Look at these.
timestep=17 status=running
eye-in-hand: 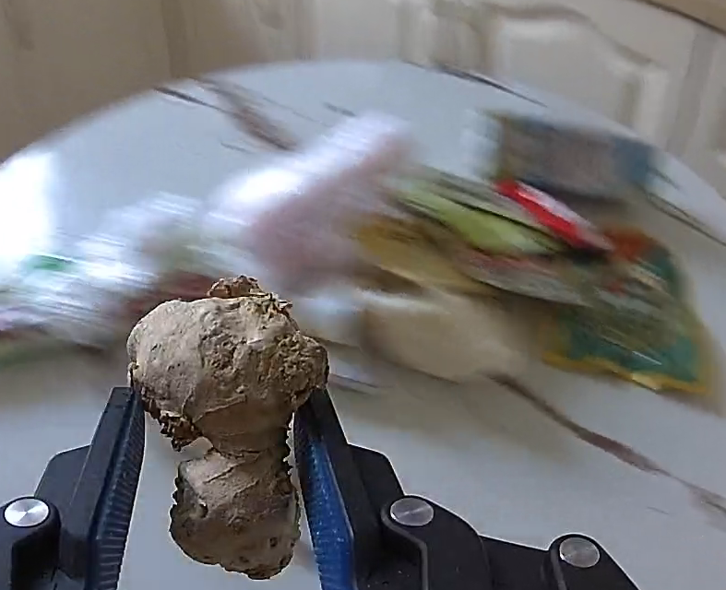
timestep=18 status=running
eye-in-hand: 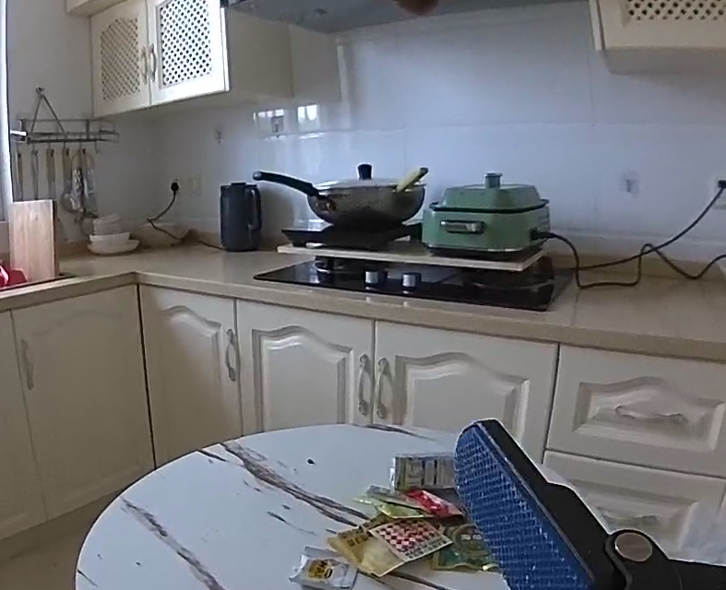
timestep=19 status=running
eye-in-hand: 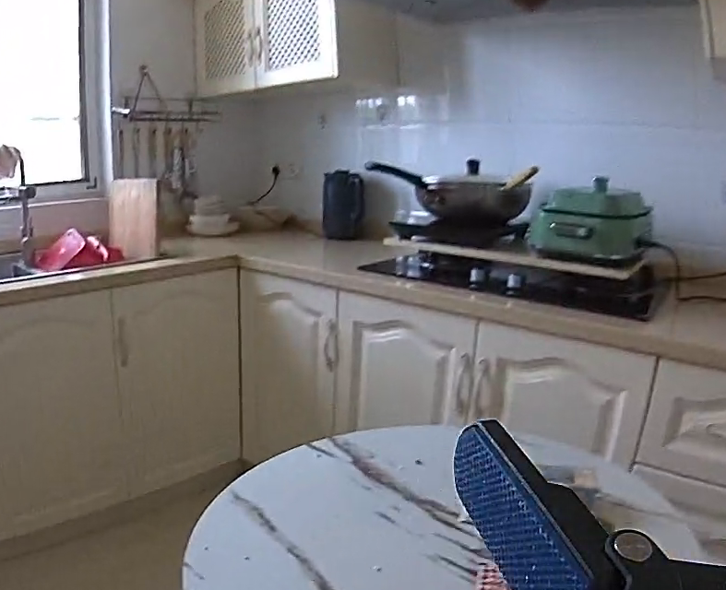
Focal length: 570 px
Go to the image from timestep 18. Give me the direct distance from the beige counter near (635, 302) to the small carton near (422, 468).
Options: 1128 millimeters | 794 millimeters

794 millimeters

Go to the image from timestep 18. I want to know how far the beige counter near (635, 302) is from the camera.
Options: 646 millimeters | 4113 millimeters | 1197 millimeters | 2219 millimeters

1197 millimeters

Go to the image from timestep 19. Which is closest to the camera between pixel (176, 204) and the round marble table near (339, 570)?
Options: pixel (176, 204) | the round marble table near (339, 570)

the round marble table near (339, 570)

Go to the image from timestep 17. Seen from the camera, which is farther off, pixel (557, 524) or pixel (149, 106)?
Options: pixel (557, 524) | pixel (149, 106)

pixel (149, 106)

